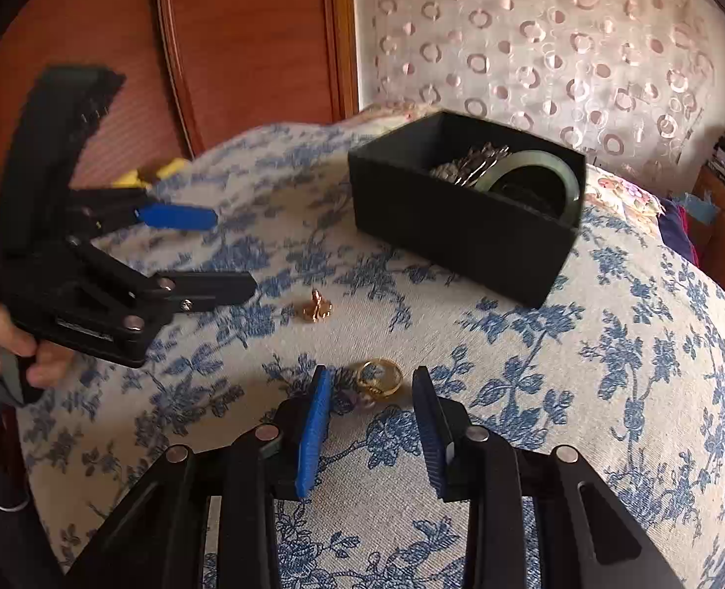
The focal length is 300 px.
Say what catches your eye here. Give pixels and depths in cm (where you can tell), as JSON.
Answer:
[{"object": "green bangle", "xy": [536, 175]}, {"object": "gold ring", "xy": [381, 379]}, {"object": "wooden wall", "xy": [255, 52], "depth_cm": 72.7}, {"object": "black box", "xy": [452, 234], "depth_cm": 15.1}]

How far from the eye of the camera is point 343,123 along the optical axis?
1074 mm

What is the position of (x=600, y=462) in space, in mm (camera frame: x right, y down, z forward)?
(107, 76, 89)

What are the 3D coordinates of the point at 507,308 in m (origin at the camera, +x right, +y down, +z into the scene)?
(0.079, 0.007, 0.151)

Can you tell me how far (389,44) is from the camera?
5.161 ft

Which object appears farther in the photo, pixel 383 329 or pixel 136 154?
pixel 136 154

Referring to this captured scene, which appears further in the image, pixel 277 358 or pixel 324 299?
pixel 324 299

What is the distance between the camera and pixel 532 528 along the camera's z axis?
79 millimetres

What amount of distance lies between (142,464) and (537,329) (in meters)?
0.22

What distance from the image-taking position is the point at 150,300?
93mm

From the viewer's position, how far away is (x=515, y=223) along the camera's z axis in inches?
4.82

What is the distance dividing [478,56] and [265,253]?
2019 millimetres

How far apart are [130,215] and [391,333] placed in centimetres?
17.4

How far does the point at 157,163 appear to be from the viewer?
529 millimetres

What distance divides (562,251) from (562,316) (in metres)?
0.05

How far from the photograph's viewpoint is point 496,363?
0.429 ft

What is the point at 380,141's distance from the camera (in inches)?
6.85

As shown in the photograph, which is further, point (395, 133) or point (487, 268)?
point (395, 133)
